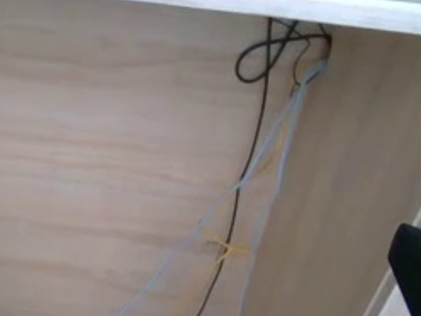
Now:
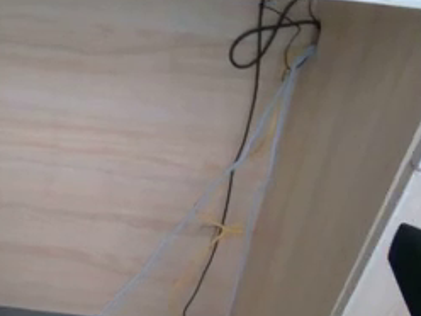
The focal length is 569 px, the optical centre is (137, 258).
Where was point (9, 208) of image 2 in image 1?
[7, 223]
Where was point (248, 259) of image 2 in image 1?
[254, 277]
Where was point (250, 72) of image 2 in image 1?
[257, 86]
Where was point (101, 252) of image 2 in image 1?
[101, 268]
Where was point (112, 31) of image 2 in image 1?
[114, 44]
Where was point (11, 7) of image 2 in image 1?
[8, 19]
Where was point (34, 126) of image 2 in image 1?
[33, 141]
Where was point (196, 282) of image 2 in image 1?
[199, 299]
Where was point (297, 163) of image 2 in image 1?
[307, 183]
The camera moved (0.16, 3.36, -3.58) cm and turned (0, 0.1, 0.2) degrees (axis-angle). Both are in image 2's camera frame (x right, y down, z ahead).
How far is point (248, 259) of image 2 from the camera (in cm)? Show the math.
Match in image 1: (254, 277)
Lens distortion: small
With the camera's turn undone = (254, 277) rotated by (0, -0.1, -0.2) degrees = (253, 277)
Disparity in y = 277 - 259 = 18 px
Pixels from centre = 277 - 258 = 19 px
Depth = (focal length × move down - pixels from centre × move ahead) / disparity = (569 × 3.36 - 19 × (-3.58)) / 18 = (1911.84 - (-68.02)) / 18 = 1979.86 / 18 = 110.0 cm
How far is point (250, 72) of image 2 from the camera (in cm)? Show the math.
Match in image 1: (257, 86)
Lens distortion: small
With the camera's turn undone = (257, 86) rotated by (0, -0.1, -0.2) degrees = (255, 86)
Disparity in y = 86 - 72 = 14 px
Pixels from centre = 86 - 258 = -172 px
Depth = (focal length × move down - pixels from centre × move ahead) / disparity = (569 × 3.36 - (-172) × (-3.58)) / 14 = (1911.84 - 615.76) / 14 = 1296.08 / 14 = 92.6 cm
